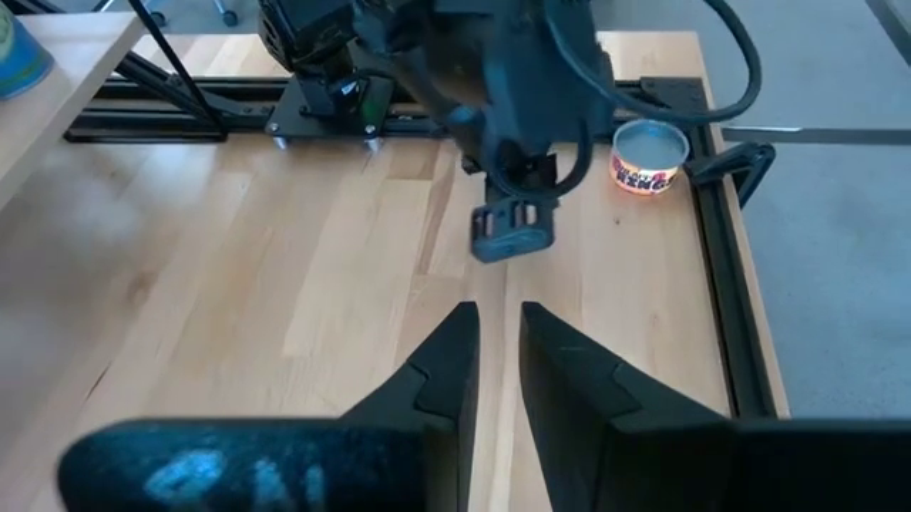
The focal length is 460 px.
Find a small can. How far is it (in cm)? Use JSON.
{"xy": [649, 151], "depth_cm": 40.9}
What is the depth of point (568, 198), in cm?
42.7
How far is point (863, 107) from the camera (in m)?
1.621
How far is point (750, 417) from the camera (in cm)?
29.7
